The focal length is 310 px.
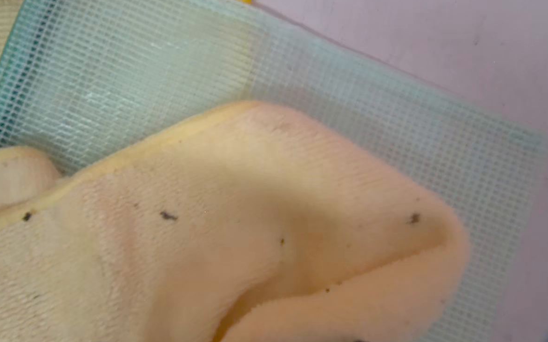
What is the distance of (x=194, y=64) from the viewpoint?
13.7 centimetres

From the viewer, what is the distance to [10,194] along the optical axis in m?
0.11

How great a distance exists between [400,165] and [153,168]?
0.350ft

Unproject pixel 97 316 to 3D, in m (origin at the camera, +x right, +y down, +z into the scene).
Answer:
(-0.067, 0.052, 0.110)

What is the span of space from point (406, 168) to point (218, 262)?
91mm

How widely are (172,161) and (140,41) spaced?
5.5cm

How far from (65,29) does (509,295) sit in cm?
22.5

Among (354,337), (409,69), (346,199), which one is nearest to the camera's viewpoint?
(354,337)

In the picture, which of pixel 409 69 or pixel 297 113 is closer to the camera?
pixel 297 113

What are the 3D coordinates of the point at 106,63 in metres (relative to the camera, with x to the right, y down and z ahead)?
(-0.075, -0.045, 0.133)

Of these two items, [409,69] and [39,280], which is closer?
[39,280]

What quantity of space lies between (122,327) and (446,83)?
16.9 cm

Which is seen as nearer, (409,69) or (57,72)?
(57,72)

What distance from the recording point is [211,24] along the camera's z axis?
0.461ft

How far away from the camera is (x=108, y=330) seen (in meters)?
0.11

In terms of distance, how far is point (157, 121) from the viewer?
0.433ft

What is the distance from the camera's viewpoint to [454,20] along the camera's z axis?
0.518 feet

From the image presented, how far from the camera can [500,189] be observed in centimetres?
15.2

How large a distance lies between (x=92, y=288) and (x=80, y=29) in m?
0.10

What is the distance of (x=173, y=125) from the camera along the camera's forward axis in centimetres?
12.6

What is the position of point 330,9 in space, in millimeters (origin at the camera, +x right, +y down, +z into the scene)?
(25, -69, 150)

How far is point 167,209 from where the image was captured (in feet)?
0.39

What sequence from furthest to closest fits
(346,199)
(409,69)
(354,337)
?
1. (409,69)
2. (346,199)
3. (354,337)
